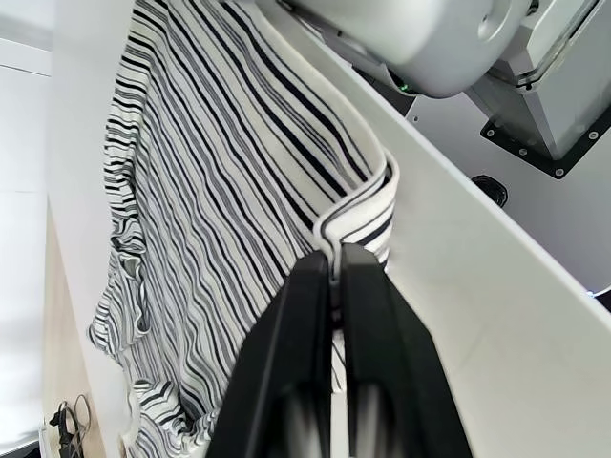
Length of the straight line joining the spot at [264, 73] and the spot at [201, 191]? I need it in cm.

8.3 cm.

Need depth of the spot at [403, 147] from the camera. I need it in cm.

11.0 cm.

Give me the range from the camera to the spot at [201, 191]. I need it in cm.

18.2 cm.

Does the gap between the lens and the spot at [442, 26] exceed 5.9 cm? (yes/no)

Yes.

